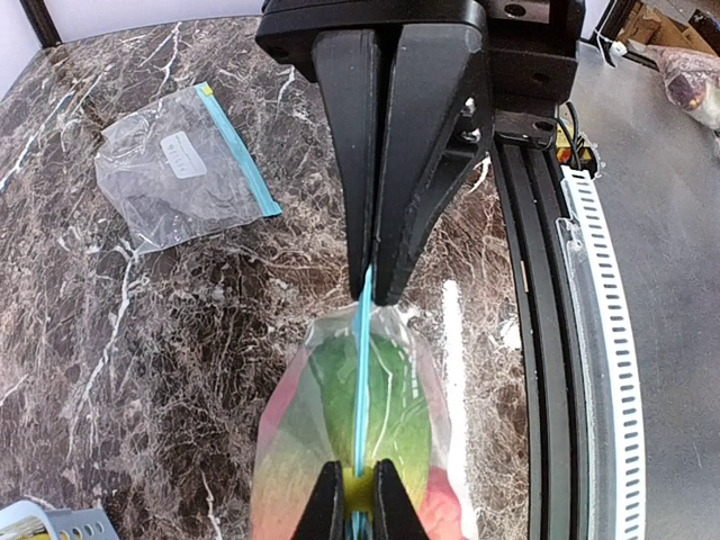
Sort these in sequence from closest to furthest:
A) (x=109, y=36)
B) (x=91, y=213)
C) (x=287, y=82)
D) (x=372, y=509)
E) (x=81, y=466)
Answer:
(x=372, y=509)
(x=81, y=466)
(x=91, y=213)
(x=287, y=82)
(x=109, y=36)

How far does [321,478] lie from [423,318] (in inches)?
8.71

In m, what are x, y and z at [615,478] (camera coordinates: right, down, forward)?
(0.225, 0.175, 0.240)

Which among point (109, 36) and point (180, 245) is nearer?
point (180, 245)

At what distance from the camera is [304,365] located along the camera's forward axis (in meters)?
0.124

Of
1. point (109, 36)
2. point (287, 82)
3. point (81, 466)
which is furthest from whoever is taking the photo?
point (109, 36)

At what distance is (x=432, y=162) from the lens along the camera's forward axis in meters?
0.096

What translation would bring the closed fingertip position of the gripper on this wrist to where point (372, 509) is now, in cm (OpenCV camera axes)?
(0.3, 0.4, -1.0)

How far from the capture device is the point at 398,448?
10.8 centimetres

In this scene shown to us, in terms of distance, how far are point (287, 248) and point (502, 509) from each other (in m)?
0.267

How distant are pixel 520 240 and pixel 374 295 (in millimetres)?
270

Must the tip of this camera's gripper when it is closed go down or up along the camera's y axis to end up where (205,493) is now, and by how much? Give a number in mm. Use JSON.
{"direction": "down", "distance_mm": 103}

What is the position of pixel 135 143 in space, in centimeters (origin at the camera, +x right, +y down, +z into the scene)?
(-21.4, -12.8, 32.9)

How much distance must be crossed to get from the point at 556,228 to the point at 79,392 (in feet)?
1.471

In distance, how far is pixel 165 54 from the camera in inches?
16.56

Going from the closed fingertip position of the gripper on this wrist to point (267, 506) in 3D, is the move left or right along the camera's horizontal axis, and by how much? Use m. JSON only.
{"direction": "left", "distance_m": 0.029}

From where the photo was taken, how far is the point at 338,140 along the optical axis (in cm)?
10.1

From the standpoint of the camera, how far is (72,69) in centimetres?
41.4

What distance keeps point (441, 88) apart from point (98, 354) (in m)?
0.309

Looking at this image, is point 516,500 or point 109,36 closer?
point 516,500

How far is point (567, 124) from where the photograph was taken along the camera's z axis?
0.395 meters

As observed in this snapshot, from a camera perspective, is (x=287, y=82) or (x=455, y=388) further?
(x=287, y=82)

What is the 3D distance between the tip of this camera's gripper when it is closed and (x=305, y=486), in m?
0.019

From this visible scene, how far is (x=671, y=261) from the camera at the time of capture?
331 millimetres

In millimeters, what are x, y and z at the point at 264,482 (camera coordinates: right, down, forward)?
(-28, 68, 110)

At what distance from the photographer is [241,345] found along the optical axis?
27.6 cm

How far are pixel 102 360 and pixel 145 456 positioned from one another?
3.33 inches
